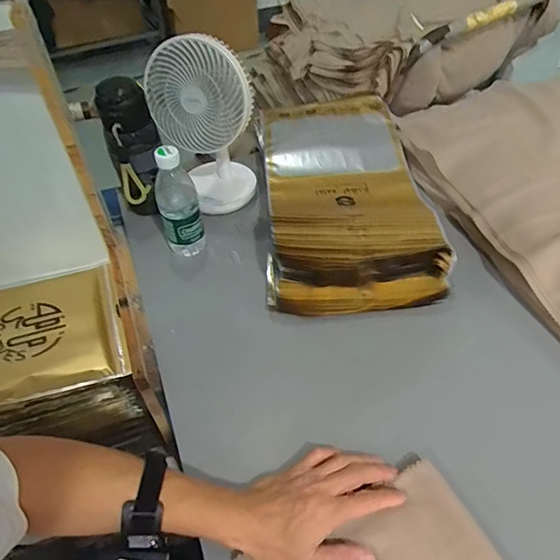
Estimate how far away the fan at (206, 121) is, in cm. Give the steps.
Edges: (167, 39), (249, 203)
Physical size ≈ 28.9 cm
Size in pixels = sqrt((249 - 167)^2 + (203 - 39)^2) = 183 px
Focal length ≈ 460 px
Distance = focal length * physical size / size in pixels = 460 * 28.9 / 183 = 72.6 cm
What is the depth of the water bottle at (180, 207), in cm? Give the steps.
Edges: (163, 145), (190, 257)
Physical size ≈ 17.2 cm
Size in pixels = sqrt((190 - 163)^2 + (257 - 145)^2) = 115 px
Distance = focal length * physical size / size in pixels = 460 * 17.2 / 115 = 68.8 cm
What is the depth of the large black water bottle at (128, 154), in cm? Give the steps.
Edges: (111, 76), (157, 212)
Physical size ≈ 22.8 cm
Size in pixels = sqrt((157 - 111)^2 + (212 - 76)^2) = 144 px
Distance = focal length * physical size / size in pixels = 460 * 22.8 / 144 = 72.8 cm
